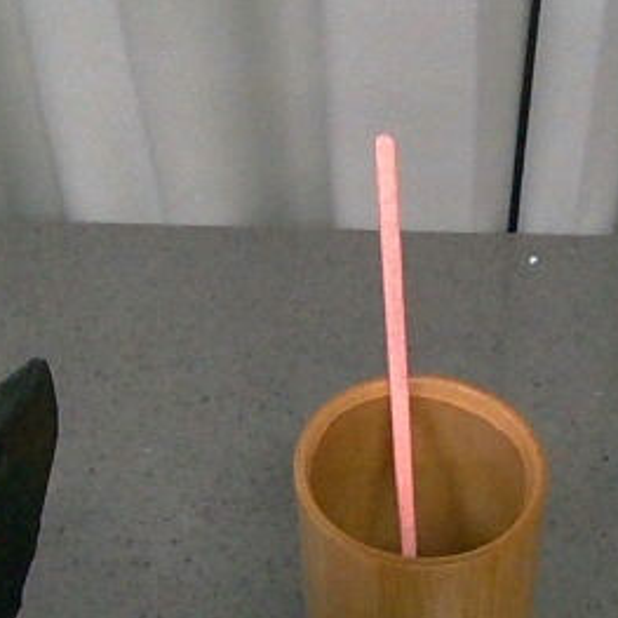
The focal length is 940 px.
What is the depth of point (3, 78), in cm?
66.2
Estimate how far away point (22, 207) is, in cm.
71.2
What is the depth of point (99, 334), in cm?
56.2
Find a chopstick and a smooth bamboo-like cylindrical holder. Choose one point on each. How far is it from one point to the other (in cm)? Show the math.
Chopstick: pixel (395, 309), depth ≈ 31.4 cm
Smooth bamboo-like cylindrical holder: pixel (419, 614), depth ≈ 27.4 cm
Difference in the image plane ≈ 8.5 cm
Depth difference = 31.4 - 27.4 = 4.0 cm
Distance = √(difference in the image plane² + depth difference²) = √(8.5² + 4.0²) = 9.4 cm
